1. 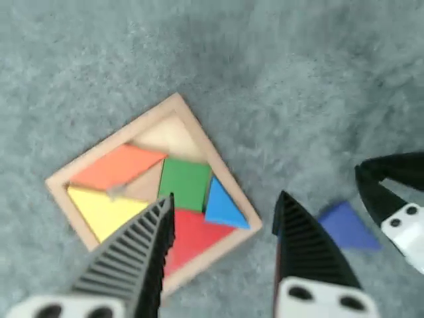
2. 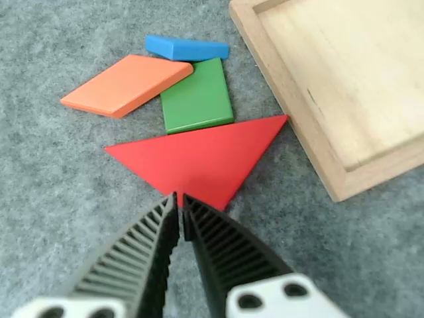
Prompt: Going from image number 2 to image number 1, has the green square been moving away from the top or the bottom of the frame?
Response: the top

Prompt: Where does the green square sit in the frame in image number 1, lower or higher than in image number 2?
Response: lower

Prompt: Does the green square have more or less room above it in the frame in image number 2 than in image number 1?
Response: less

